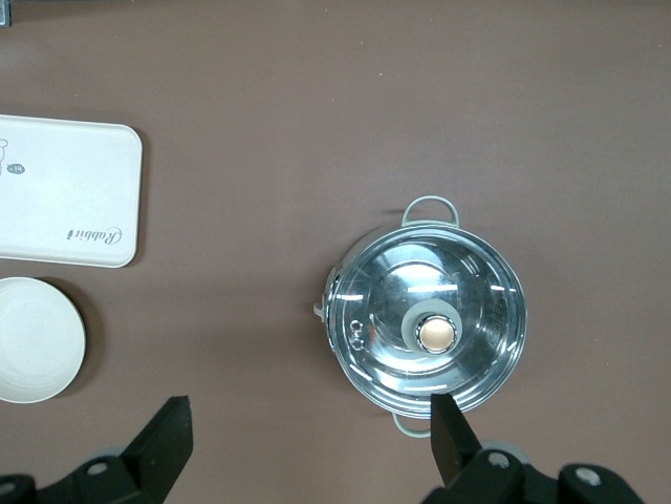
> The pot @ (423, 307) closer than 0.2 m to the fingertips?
no
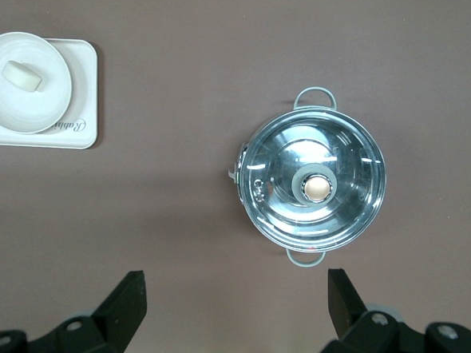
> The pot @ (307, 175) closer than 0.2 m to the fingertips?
no
